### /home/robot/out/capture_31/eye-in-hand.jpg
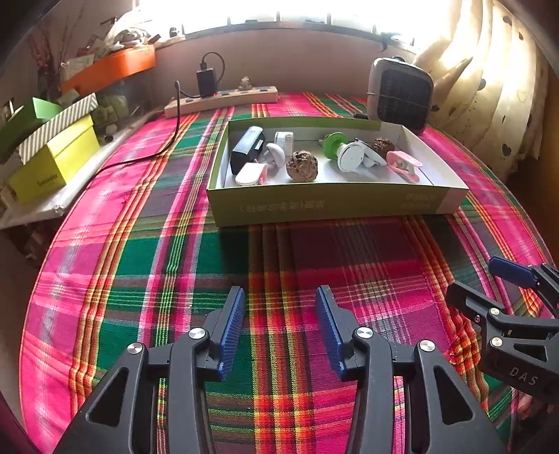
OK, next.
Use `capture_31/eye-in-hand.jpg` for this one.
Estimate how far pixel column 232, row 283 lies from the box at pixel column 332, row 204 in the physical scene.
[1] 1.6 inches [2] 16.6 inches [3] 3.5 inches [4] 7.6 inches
3
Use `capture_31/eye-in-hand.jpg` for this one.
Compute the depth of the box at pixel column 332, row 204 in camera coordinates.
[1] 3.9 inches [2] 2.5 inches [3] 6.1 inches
3
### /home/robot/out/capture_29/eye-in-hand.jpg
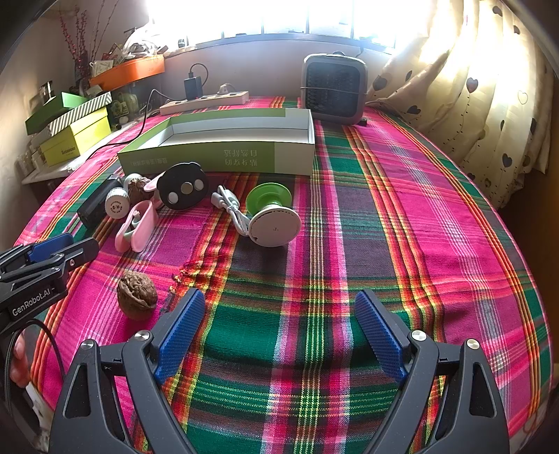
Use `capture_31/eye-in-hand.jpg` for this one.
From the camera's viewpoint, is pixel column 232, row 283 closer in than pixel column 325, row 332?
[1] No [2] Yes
1
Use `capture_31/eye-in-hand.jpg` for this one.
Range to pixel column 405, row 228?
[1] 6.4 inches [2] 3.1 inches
1
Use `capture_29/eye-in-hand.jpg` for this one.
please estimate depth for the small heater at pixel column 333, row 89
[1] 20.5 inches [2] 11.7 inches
2
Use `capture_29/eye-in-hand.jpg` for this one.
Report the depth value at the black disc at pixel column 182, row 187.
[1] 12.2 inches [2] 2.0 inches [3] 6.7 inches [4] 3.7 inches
3
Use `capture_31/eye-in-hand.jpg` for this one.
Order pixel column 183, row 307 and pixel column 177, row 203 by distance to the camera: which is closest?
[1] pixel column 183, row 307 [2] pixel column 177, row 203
1
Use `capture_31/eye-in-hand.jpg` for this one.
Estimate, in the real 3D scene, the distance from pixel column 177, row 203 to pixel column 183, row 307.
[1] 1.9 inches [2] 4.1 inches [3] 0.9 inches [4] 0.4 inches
2
